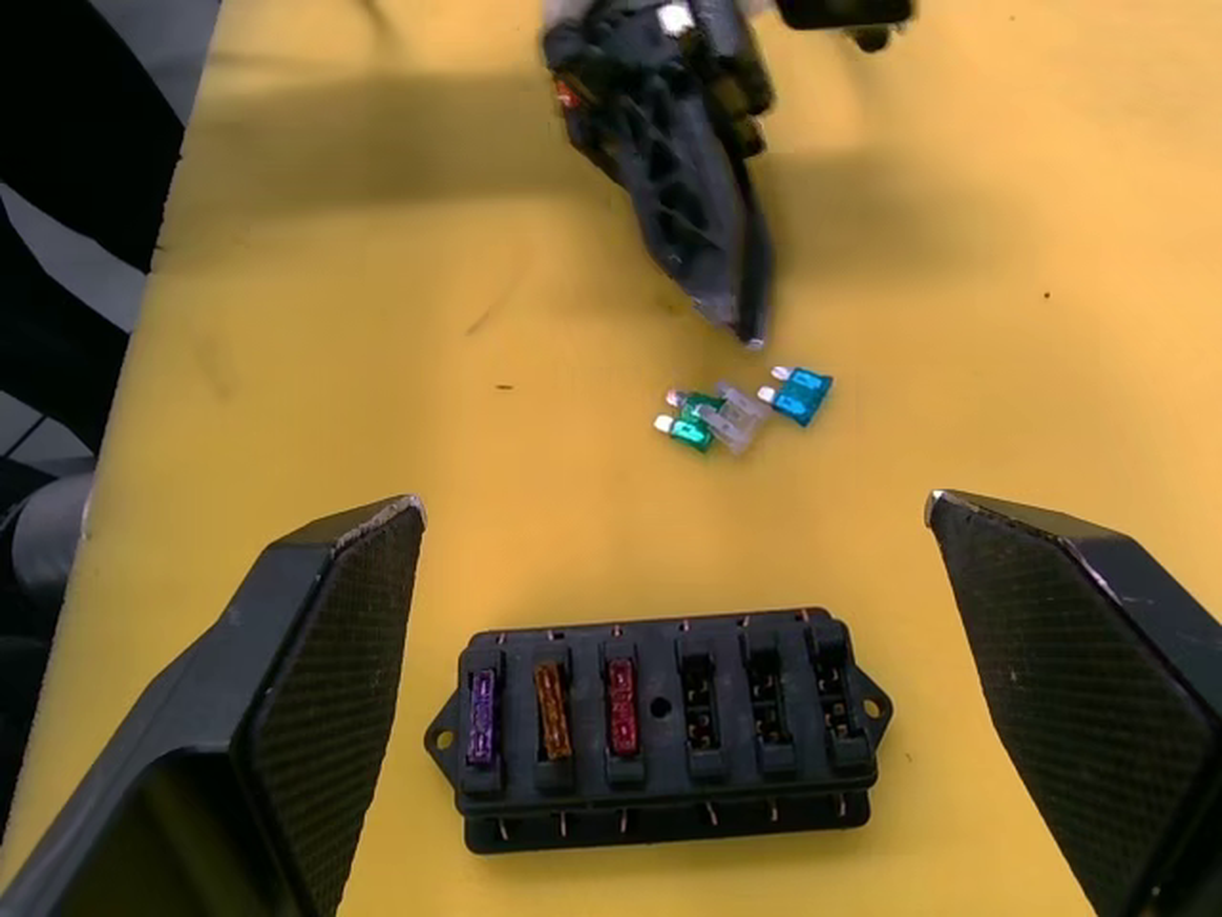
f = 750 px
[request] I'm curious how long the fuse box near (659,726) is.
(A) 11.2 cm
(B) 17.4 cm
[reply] A
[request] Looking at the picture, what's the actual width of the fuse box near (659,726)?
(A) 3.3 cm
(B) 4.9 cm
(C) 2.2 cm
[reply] B
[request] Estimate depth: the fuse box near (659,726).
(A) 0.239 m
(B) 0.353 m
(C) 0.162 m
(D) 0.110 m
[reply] C
